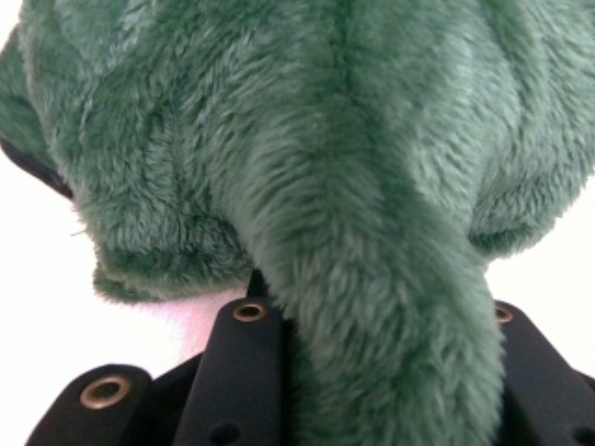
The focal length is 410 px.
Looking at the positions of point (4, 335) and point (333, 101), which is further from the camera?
point (4, 335)

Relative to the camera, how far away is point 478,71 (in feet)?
0.260

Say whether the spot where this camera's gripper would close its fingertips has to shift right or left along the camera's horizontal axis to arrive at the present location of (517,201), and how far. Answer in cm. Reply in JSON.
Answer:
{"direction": "right", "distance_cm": 3.8}

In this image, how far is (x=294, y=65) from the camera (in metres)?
0.077

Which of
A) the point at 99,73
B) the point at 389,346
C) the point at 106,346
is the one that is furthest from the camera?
the point at 106,346

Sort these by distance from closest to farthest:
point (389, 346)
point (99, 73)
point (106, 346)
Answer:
point (389, 346) < point (99, 73) < point (106, 346)

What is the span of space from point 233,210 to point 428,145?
4.1 cm

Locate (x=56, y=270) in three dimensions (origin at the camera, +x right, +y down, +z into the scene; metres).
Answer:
(-0.082, 0.016, 0.140)

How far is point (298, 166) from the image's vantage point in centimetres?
7.5

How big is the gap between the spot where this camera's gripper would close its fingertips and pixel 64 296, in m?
0.098

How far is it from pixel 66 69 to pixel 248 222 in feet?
0.163

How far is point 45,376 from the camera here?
0.442 feet

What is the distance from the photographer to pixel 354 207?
71mm

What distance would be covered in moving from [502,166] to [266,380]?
0.066 meters

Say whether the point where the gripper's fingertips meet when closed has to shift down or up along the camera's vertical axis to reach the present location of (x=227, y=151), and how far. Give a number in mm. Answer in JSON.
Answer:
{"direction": "up", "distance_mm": 22}

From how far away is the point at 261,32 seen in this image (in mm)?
79

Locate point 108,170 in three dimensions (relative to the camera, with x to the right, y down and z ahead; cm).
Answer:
(-4.1, -1.2, 9.0)

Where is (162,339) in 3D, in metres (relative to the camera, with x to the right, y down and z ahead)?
(-0.040, 0.035, 0.121)

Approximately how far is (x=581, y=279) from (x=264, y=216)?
5.05 inches

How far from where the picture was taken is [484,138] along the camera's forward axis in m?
0.080

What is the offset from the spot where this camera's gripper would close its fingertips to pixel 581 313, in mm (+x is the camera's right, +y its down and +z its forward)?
(86, 24, 25)

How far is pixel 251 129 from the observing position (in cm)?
8.0

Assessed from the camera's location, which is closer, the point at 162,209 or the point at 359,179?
the point at 359,179

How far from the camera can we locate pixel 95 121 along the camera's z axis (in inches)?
3.44

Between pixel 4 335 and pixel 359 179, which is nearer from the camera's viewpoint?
pixel 359 179

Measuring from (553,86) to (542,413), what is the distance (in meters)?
0.068

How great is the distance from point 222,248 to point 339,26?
5.5cm
